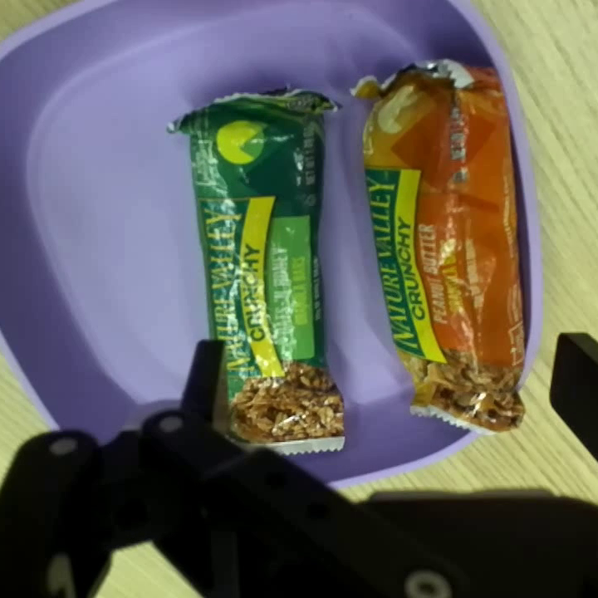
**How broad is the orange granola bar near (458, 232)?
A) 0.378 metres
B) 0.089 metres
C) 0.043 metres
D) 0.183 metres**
C)

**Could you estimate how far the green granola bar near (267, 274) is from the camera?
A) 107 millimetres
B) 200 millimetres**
B)

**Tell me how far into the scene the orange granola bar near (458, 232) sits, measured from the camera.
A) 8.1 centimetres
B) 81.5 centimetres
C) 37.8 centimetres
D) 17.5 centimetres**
D)

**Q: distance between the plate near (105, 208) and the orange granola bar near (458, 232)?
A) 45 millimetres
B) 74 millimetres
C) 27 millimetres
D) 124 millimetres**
D)

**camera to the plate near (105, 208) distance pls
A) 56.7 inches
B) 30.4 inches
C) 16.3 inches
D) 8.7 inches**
D)

